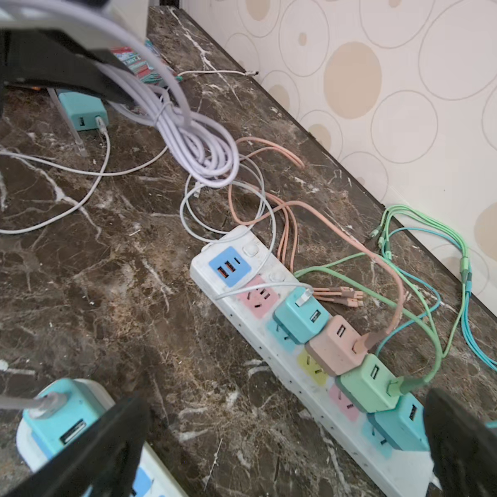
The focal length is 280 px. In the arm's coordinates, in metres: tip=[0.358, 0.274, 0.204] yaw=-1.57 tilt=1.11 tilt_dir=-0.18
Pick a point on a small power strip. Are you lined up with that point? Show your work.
Small power strip: pixel (152, 466)
Spot straight below the gripper: (209, 434)
Gap right in the image ~ -0.041 m
Gap up in the image ~ -0.020 m
Image right, in the arm's axes = (cos(yaw), sin(yaw)) = (cos(-1.57), sin(-1.57)) = (0.001, -1.000)
Image up, in the arm's axes = (-sin(yaw), cos(yaw)) = (1.000, 0.001)
Move = gap right * image right + gap up * image up = -0.041 * (0.001, -1.000) + (-0.020) * (1.000, 0.001) = (-0.020, 0.041) m
Goal = tip + move = (0.358, 0.274) + (-0.020, 0.041) = (0.338, 0.315) m
Distance to move = sqrt((-0.020)**2 + 0.041**2) = 0.046 m
Lined up (within 0.02 m)? 0.046 >= 0.02, so no
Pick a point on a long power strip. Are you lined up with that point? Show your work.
Long power strip: pixel (398, 470)
Spot straight below the gripper: (209, 434)
Gap right in the image ~ 0.168 m
Gap up in the image ~ -0.025 m
Image right, in the arm's axes = (cos(yaw), sin(yaw)) = (cos(-1.57), sin(-1.57)) = (0.001, -1.000)
Image up, in the arm's axes = (-sin(yaw), cos(yaw)) = (1.000, 0.001)
Move = gap right * image right + gap up * image up = 0.168 * (0.001, -1.000) + (-0.025) * (1.000, 0.001) = (-0.025, -0.168) m
Goal = tip + move = (0.358, 0.274) + (-0.025, -0.168) = (0.333, 0.106) m
Distance to move = sqrt((-0.025)**2 + (-0.168)**2) = 0.170 m
Lined up (within 0.02 m)? 0.170 >= 0.02, so no
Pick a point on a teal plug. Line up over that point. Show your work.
Teal plug: pixel (83, 107)
Spot straight below the gripper: (209, 434)
Gap right in the image ~ -0.196 m
Gap up in the image ~ 0.302 m
Image right, in the arm's axes = (cos(yaw), sin(yaw)) = (cos(-1.57), sin(-1.57)) = (0.001, -1.000)
Image up, in the arm's axes = (-sin(yaw), cos(yaw)) = (1.000, 0.001)
Move = gap right * image right + gap up * image up = -0.196 * (0.001, -1.000) + 0.302 * (1.000, 0.001) = (0.302, 0.196) m
Goal = tip + move = (0.358, 0.274) + (0.302, 0.196) = (0.660, 0.470) m
Distance to move = sqrt(0.302**2 + 0.196**2) = 0.360 m
Lined up before the move (within 0.02 m)? 0.360 >= 0.02, so no
